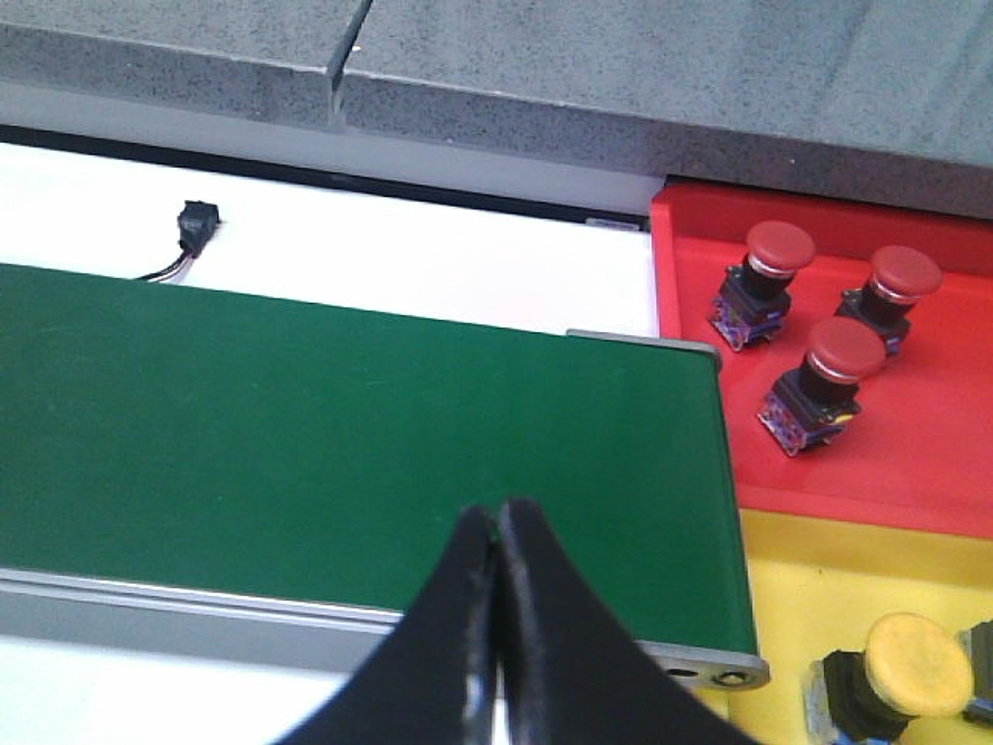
### which way to nudge the arm for the red tray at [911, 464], left or right
right

### Would the gripper still be short of the red button at [908, 272] after advancing 8 inches in the direction it points?
yes

### How far is the red tray in front of your fingers, counting only the gripper's forward direction? Round it. Write numbers in words.
eleven inches

